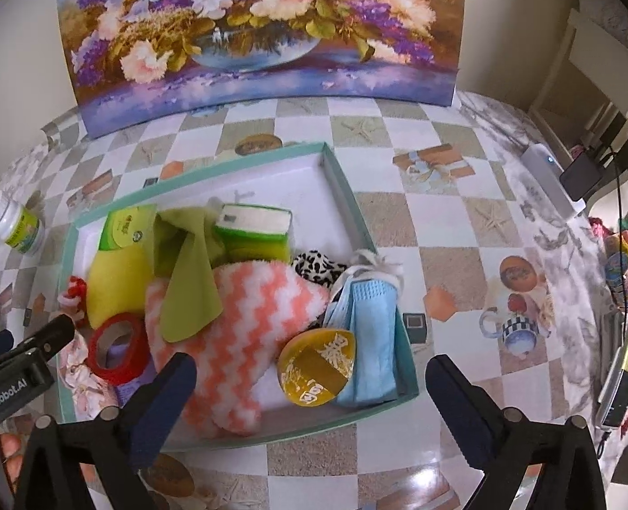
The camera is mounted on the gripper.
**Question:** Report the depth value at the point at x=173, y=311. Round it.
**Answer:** approximately 15 cm

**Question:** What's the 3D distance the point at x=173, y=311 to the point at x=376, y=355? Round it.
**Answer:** approximately 13 cm

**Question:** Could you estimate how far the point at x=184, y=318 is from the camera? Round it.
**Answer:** approximately 14 cm

